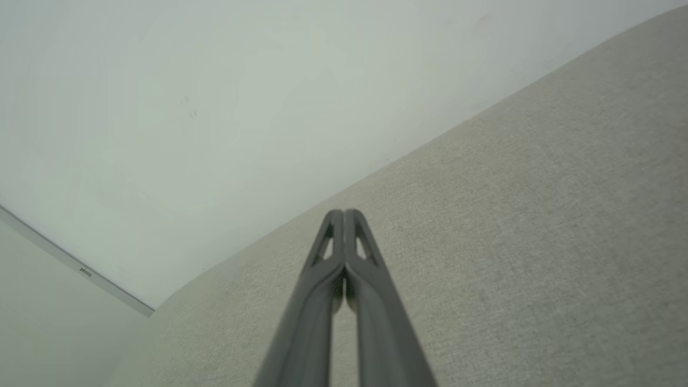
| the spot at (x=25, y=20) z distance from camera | 56.5 cm |
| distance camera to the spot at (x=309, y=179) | 70.9 cm |
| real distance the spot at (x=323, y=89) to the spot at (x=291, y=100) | 6.8 cm |
